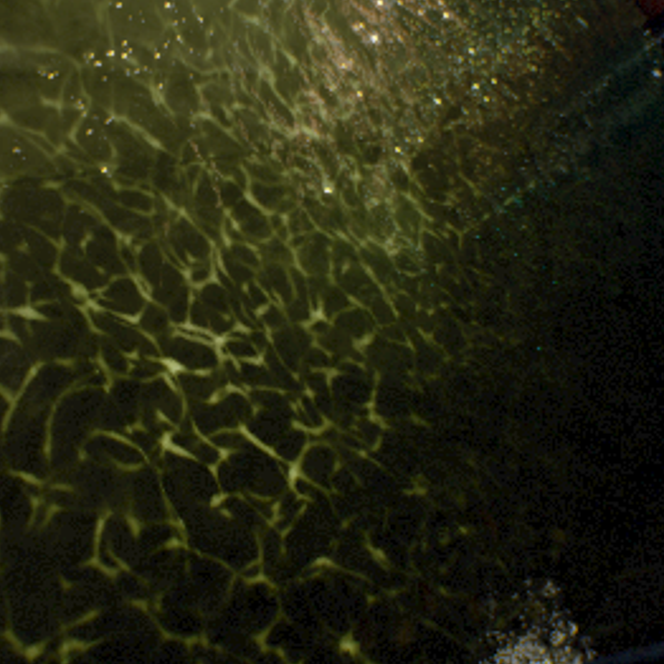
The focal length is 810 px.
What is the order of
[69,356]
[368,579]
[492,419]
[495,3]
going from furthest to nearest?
[495,3]
[492,419]
[368,579]
[69,356]

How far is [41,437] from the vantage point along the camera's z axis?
7.18 meters

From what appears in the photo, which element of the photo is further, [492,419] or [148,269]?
[492,419]

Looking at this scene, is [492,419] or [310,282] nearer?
[310,282]

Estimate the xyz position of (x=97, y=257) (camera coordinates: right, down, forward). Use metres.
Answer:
(-2.66, -0.84, 8.79)

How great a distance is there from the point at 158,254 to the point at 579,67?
1091 centimetres

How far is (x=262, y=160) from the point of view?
11.9 m

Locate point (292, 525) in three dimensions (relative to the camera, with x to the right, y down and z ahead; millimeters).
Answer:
(-476, 2067, 8760)

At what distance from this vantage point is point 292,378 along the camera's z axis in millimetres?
10250

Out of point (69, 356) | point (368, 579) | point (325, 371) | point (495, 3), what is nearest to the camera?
point (69, 356)

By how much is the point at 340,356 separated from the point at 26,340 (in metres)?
4.77

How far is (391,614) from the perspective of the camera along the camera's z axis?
8.86m

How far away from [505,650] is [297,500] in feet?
9.06

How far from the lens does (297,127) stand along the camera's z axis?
12921mm

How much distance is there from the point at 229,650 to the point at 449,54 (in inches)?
557

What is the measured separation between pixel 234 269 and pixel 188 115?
2303mm

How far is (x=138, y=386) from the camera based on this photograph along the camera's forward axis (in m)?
8.14

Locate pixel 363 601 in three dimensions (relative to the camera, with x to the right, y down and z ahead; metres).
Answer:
(0.27, 2.83, 8.73)

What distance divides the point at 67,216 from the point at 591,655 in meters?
7.66

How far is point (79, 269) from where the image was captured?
8.37 metres

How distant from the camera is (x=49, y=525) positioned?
687cm

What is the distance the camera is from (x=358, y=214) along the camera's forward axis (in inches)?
532

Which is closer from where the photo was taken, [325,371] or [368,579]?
[368,579]
